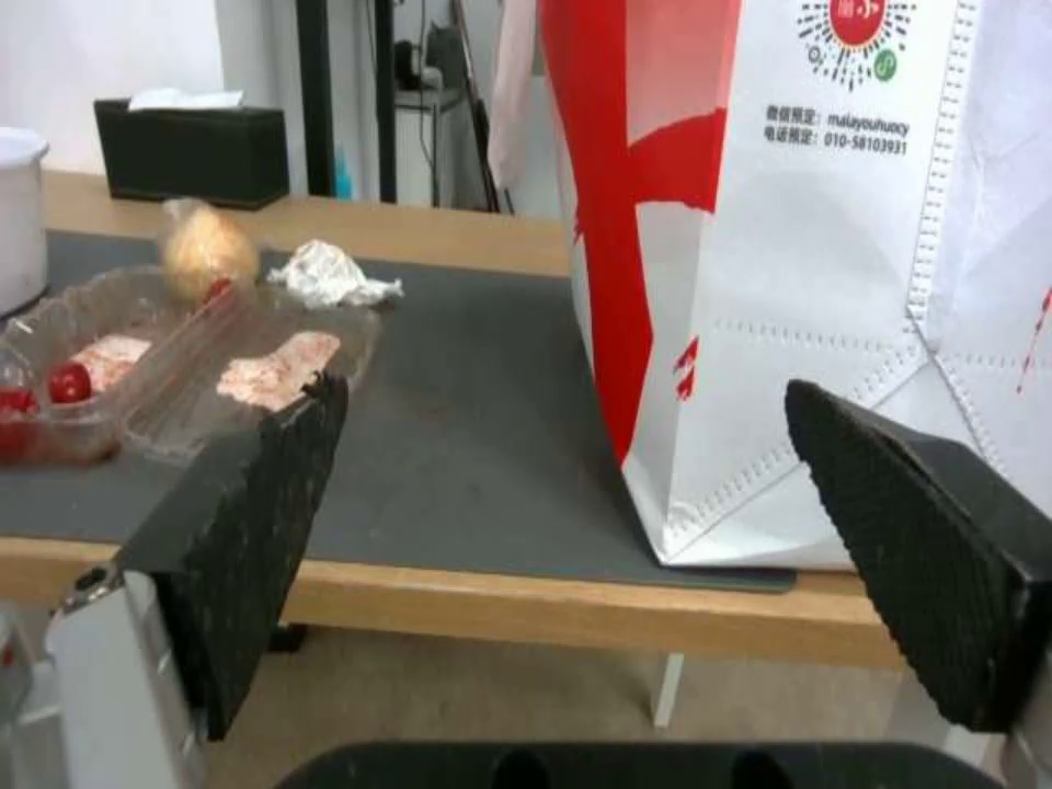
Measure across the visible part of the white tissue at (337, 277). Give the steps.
Actual size ≈ 5.5 cm
Edges: (322, 307), (349, 257)
Size in the image = √((349 - 322)² + (307 - 257)²) = 57 px
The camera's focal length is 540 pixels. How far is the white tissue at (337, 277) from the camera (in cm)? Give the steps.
Depth = focal length × actual size / size in the image = 540 × 5.5 / 57 = 52.1 cm
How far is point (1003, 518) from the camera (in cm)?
7.5
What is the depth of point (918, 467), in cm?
8.5
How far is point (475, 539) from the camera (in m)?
0.271
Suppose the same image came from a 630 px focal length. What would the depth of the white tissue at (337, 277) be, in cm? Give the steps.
Depth = focal length × actual size / size in the image = 630 × 5.5 / 57 = 60.8 cm
